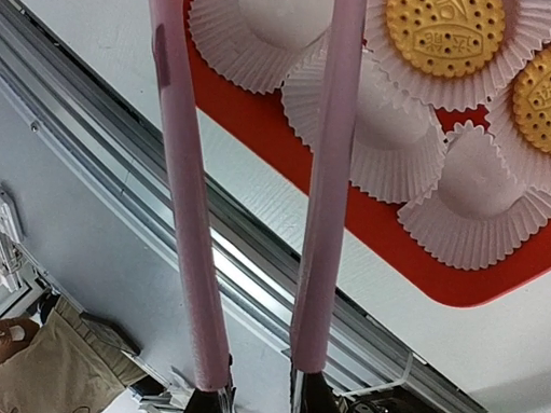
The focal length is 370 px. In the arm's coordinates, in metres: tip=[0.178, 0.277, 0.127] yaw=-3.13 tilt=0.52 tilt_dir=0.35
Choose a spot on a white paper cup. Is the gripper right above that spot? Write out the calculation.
White paper cup: pixel (400, 147)
Spot straight below the gripper: (360, 184)
Offset right in the image ≈ 0.012 m
Offset up in the image ≈ 0.009 m
Image right, in the arm's axes = (cos(yaw), sin(yaw)) = (cos(-3.13), sin(-3.13)) = (-1.000, -0.012)
Image up, in the arm's axes = (-sin(yaw), cos(yaw)) = (0.012, -1.000)
Move = offset right × image right + offset up × image up = 0.012 × (-1.000, -0.012) + 0.009 × (0.012, -1.000) = (-0.012, -0.009) m
Target = tip + move = (0.178, 0.277) + (-0.012, -0.009) = (0.166, 0.268) m
Distance to move = √((-0.012)² + (-0.009)²) = 0.015 m
Lined up (within 0.02 m)? 0.015 < 0.02, so yes
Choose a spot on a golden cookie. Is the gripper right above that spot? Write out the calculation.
Golden cookie: pixel (445, 12)
Spot straight below the gripper: (360, 184)
Offset right in the image ≈ 0.022 m
Offset up in the image ≈ 0.079 m
Image right, in the arm's axes = (cos(yaw), sin(yaw)) = (cos(-3.13), sin(-3.13)) = (-1.000, -0.012)
Image up, in the arm's axes = (-sin(yaw), cos(yaw)) = (0.012, -1.000)
Move = offset right × image right + offset up × image up = 0.022 × (-1.000, -0.012) + 0.079 × (0.012, -1.000) = (-0.021, -0.079) m
Target = tip + move = (0.178, 0.277) + (-0.021, -0.079) = (0.157, 0.198) m
Distance to move = √((-0.021)² + (-0.079)²) = 0.082 m
Lined up (within 0.02 m)? 0.082 ≥ 0.02, so no
